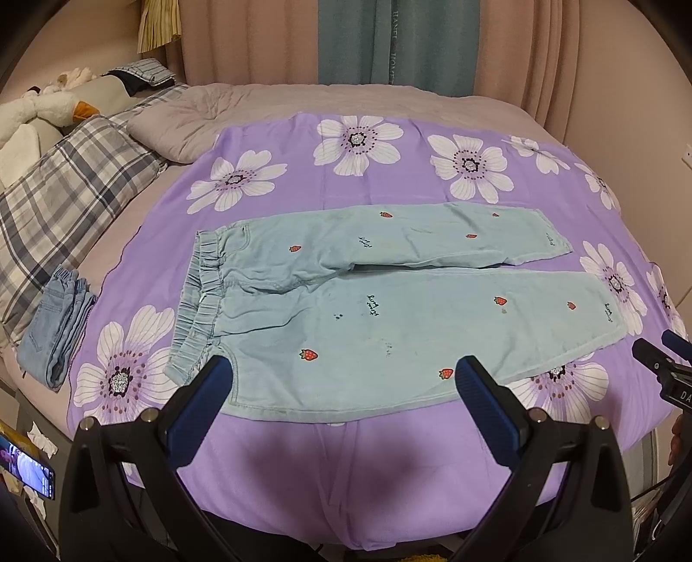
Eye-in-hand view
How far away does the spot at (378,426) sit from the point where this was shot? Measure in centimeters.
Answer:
20.2
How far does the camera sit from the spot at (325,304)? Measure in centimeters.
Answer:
28.5
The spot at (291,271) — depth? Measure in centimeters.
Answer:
30.3
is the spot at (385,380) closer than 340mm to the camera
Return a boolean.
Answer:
True
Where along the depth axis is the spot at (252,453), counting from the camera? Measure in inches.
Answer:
7.3
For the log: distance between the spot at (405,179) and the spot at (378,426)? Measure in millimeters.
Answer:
435
